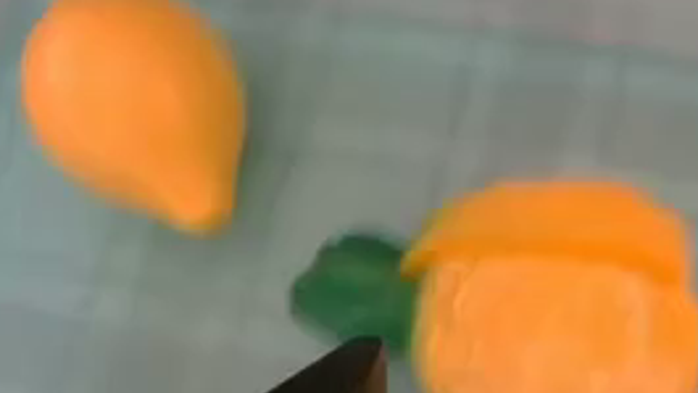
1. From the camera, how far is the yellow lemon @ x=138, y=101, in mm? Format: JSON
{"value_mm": 178}
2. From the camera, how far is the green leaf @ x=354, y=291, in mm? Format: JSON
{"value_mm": 163}
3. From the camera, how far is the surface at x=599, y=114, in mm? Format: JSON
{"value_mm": 192}
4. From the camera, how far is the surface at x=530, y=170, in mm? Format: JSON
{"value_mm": 191}
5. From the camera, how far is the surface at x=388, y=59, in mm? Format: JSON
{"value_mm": 212}
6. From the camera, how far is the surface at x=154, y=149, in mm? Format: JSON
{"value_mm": 180}
